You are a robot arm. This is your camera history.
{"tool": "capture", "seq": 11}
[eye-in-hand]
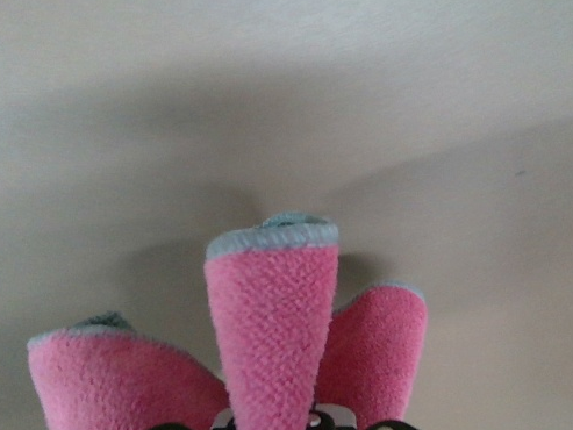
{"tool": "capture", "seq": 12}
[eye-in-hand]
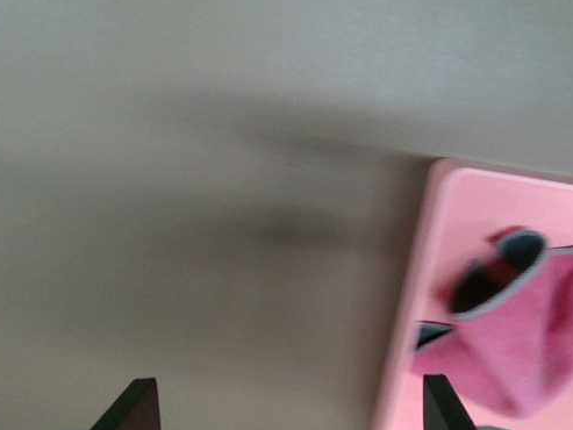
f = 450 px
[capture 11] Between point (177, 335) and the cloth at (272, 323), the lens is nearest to the cloth at (272, 323).
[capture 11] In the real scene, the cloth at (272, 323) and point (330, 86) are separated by 160 millimeters, point to point.
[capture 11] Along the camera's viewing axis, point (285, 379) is 105 millimeters out.
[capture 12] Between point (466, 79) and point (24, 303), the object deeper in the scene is point (24, 303).
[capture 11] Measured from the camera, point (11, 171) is 251 millimeters away.
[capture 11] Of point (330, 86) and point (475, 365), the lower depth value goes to point (330, 86).
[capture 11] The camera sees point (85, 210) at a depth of 257 millimeters.
